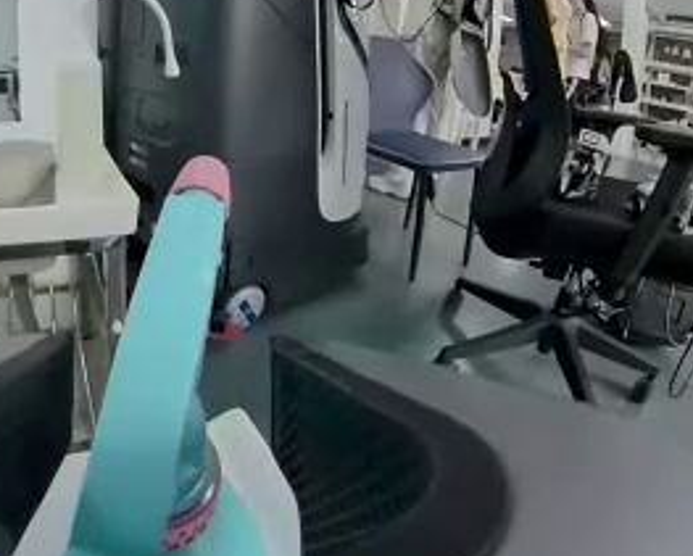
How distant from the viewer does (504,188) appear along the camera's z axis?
91.8 centimetres

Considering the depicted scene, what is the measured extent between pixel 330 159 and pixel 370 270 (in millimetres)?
532

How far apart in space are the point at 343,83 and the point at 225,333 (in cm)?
72.4

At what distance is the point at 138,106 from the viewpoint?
881 millimetres

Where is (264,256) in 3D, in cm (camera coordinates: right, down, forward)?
(-20.2, -4.9, 103.2)

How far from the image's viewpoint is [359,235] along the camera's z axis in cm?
134.4

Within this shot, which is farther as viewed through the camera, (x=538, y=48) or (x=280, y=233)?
(x=280, y=233)

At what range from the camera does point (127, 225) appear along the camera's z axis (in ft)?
1.698

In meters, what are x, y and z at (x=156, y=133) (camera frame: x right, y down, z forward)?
(-0.452, -0.344, 0.860)

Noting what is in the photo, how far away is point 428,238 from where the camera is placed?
6.137ft

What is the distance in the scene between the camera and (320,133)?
3.298ft

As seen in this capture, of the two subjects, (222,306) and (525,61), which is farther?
(222,306)

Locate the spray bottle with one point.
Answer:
(146, 536)

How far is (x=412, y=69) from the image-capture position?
159.8 centimetres

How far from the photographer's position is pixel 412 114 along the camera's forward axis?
168.1cm

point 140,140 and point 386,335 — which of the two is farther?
point 386,335

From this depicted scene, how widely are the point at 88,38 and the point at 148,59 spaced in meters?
0.300

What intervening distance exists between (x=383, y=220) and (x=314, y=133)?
100.4 cm
